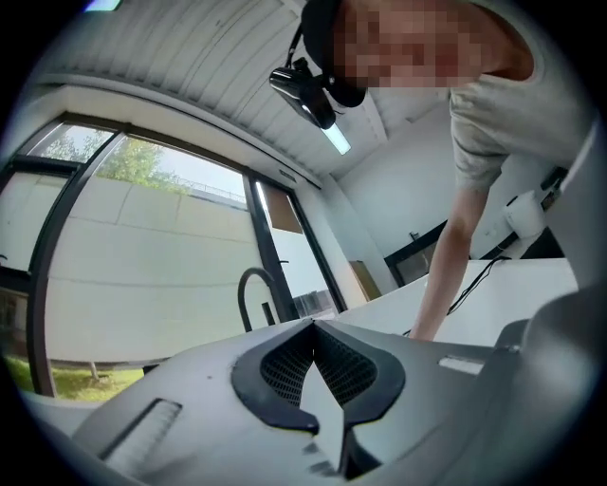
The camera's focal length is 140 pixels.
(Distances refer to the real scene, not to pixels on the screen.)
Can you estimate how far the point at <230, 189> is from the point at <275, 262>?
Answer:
1.03 metres
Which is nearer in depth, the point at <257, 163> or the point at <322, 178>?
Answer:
The point at <257, 163>
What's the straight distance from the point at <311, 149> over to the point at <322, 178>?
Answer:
0.72 metres
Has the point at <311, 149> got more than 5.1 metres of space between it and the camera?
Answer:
No
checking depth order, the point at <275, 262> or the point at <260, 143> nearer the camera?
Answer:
The point at <275, 262>
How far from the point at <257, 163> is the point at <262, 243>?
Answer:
1.36 metres
